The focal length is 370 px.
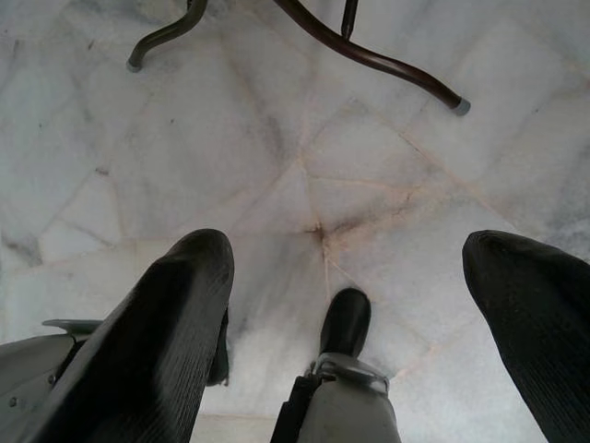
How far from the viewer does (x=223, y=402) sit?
665mm

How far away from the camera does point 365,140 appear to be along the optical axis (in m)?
0.66

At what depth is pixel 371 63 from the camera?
0.55 m

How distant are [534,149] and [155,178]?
2.247 ft

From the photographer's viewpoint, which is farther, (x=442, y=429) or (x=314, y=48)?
(x=314, y=48)

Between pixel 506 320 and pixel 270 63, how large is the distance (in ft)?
2.33

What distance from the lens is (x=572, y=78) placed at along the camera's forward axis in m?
0.61

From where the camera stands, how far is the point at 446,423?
59.1cm

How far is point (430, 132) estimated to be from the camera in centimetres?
63.9

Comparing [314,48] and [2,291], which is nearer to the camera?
[314,48]

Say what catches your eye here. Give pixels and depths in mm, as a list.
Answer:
- floor (304, 156): 677 mm

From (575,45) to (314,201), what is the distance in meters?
0.50

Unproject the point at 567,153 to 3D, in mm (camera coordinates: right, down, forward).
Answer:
(444, -107, 598)

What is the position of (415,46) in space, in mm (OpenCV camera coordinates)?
(216, -308, 657)

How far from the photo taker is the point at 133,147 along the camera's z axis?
758 millimetres

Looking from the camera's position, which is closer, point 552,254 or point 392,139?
point 552,254

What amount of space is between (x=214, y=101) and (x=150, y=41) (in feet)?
0.49

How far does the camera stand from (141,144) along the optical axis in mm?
753
